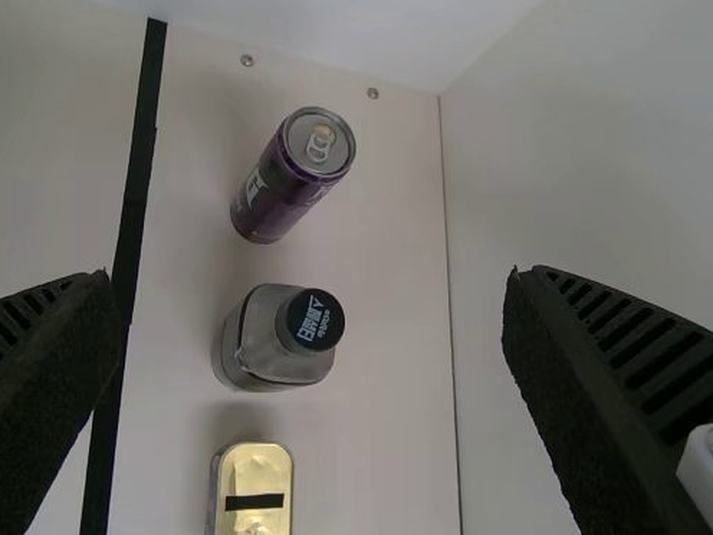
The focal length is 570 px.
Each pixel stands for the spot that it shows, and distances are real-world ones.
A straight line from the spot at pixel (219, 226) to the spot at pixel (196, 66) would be 162 millimetres long.
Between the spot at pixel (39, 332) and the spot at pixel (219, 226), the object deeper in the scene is the spot at pixel (219, 226).
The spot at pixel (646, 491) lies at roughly 64 millimetres from the camera.
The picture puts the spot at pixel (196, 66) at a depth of 533 millimetres.
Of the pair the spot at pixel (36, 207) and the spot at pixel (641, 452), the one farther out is the spot at pixel (36, 207).
